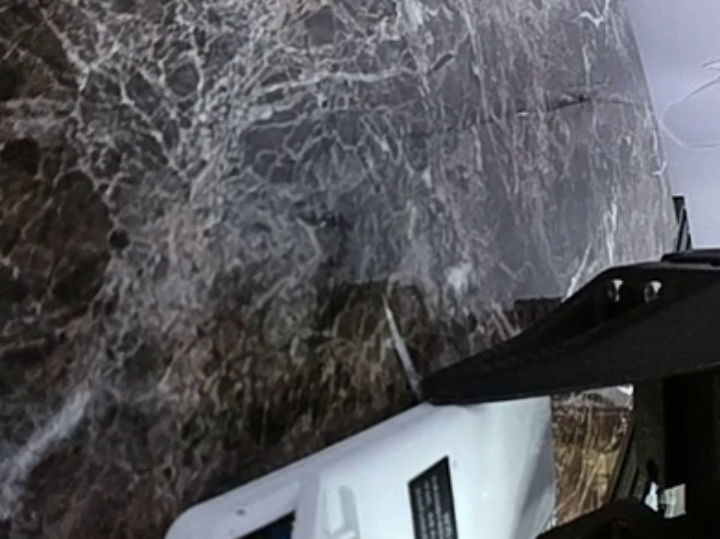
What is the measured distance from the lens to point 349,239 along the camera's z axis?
14.3cm

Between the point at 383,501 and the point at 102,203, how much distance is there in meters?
0.073

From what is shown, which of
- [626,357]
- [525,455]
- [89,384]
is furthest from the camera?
[525,455]

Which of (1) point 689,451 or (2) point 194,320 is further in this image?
(1) point 689,451

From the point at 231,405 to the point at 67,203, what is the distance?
0.046 metres

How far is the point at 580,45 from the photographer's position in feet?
1.109

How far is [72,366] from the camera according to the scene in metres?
0.086

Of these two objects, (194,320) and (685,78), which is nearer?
(194,320)

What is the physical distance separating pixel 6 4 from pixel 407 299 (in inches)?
4.48

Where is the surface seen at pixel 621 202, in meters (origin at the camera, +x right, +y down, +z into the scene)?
(0.161, -0.042, 0.367)

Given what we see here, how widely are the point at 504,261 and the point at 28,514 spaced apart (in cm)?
16.9

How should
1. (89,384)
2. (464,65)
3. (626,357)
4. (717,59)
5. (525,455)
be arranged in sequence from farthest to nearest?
(717,59) → (464,65) → (525,455) → (626,357) → (89,384)

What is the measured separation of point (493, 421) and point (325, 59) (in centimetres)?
9.6

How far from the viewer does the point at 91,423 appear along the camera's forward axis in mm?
87

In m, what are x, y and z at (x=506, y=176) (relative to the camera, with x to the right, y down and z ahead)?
(0.052, -0.033, 0.221)

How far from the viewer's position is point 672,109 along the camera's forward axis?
57.7 centimetres

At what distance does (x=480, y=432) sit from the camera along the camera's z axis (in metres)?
0.147

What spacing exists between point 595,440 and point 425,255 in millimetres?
172

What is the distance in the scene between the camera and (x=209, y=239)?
11.1 centimetres

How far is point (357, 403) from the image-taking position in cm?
13.9

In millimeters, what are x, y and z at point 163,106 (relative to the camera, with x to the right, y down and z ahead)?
(-34, -29, 104)

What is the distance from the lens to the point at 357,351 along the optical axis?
0.464ft
